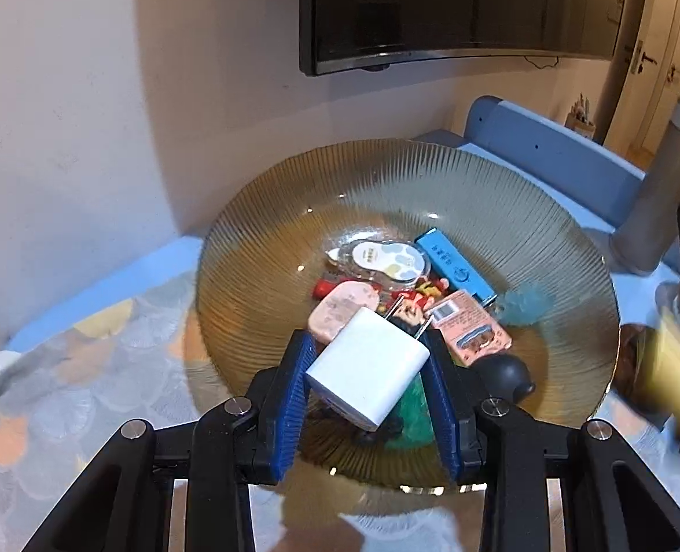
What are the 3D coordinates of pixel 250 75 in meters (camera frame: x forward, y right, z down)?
(0.269, -0.081, -0.173)

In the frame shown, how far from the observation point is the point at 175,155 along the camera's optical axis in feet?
0.891

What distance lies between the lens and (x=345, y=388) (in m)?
0.092

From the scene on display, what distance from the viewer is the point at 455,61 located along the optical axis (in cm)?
42.1

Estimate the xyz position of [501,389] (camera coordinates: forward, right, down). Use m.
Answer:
(0.175, 0.088, 0.065)

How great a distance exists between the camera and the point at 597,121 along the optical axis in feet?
3.995

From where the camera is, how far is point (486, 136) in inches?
17.85

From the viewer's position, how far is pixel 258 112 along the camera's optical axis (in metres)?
0.298

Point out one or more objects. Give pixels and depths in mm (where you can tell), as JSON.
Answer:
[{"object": "pink tag", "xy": [342, 313]}, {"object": "blue box", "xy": [455, 264], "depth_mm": 271}, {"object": "patterned cloth", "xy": [50, 411]}, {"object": "black ball", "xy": [504, 374], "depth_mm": 179}, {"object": "ribbed amber glass bowl", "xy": [484, 197]}, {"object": "grey cylinder canister", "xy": [669, 192]}]

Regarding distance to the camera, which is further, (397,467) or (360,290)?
(360,290)

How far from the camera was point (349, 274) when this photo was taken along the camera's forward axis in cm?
27.0

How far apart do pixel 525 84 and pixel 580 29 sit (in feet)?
0.666

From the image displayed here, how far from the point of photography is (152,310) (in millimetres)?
247

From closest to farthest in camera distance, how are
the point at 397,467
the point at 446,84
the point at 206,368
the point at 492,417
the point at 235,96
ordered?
the point at 492,417 < the point at 397,467 < the point at 206,368 < the point at 235,96 < the point at 446,84

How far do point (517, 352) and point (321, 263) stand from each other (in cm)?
16.0

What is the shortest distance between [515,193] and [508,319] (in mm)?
108

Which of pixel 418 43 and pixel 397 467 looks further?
pixel 418 43

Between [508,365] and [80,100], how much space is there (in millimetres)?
337
